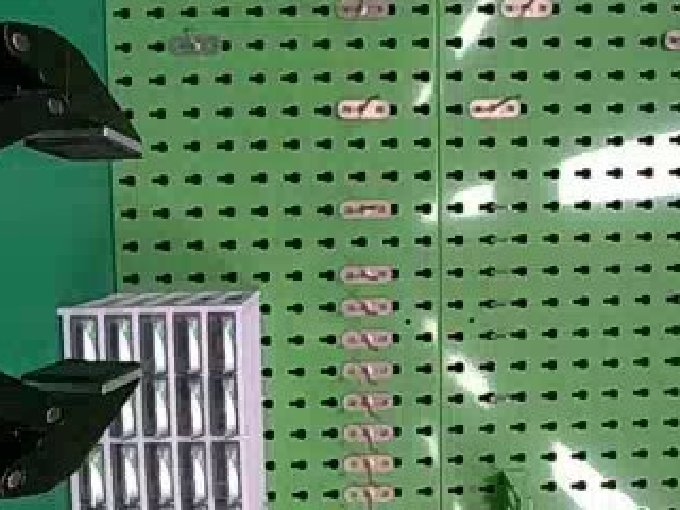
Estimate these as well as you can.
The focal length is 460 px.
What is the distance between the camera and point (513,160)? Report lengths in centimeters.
70.4 cm
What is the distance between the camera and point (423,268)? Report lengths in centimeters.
73.5 cm
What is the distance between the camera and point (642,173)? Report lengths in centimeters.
73.6 cm
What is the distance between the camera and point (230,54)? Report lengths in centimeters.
68.5 cm
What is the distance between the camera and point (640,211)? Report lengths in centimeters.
71.3 cm
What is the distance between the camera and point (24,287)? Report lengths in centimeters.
49.0 cm
